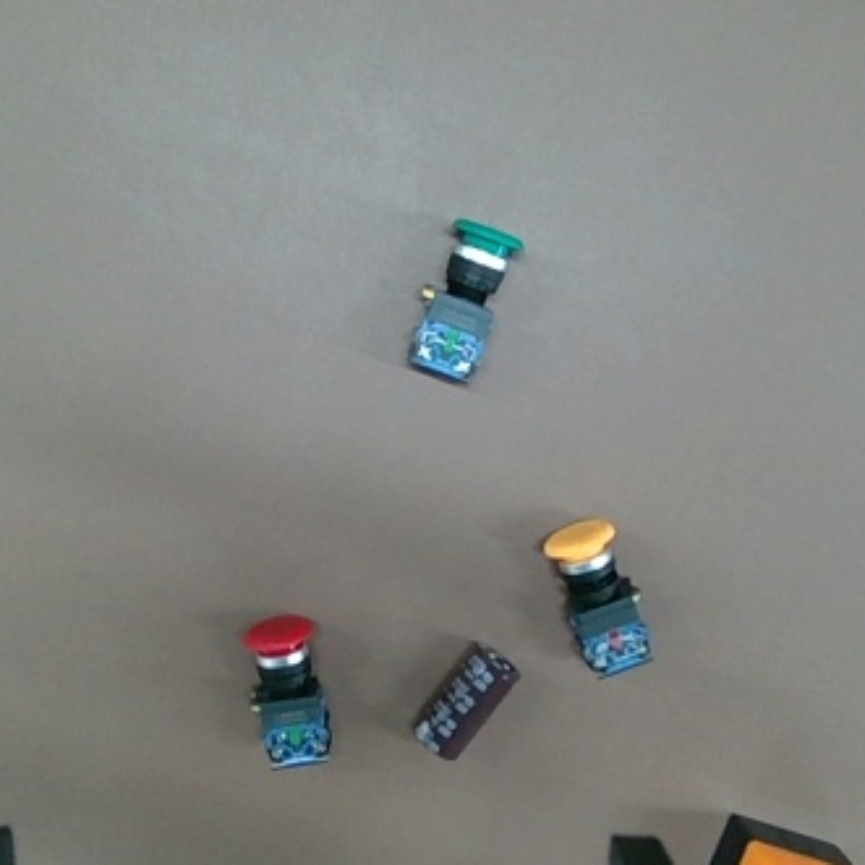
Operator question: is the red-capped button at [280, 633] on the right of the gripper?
No.
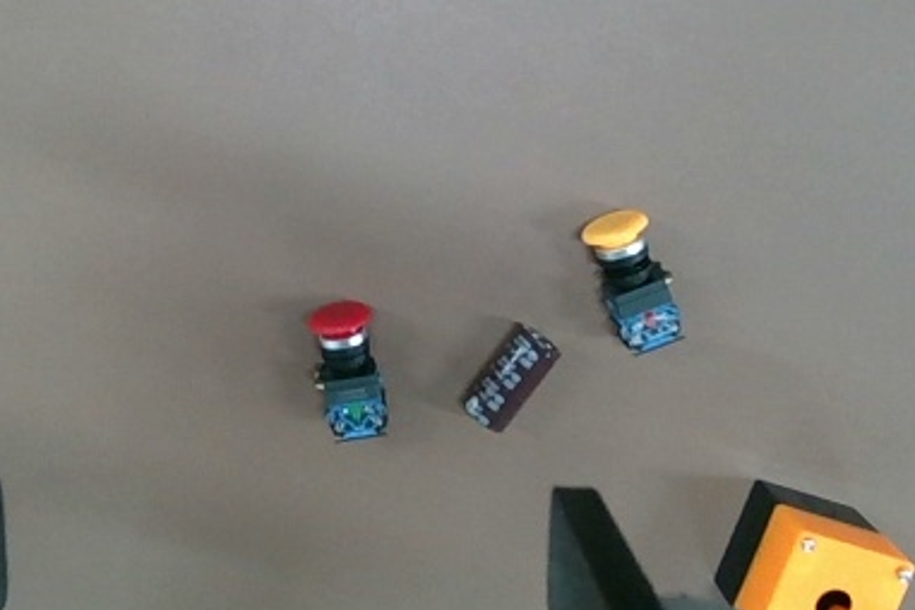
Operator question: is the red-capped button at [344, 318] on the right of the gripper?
Yes.
